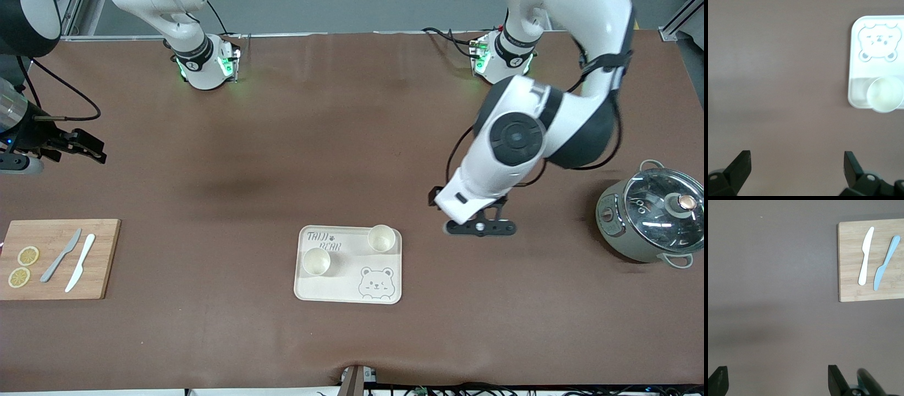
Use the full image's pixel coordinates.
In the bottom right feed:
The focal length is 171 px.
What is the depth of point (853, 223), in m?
0.496
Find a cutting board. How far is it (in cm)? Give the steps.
Location: (882, 261)
Opposite edges: (881, 220), (885, 299)
Size in pixels = √((885 - 881)² + (299 - 220)²) = 79 px
True size ≈ 23.6 cm
Depth = focal length · true size / size in pixels = 171 · 23.6 / 79 = 51.1 cm
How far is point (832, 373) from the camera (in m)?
0.133
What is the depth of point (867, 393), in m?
0.112
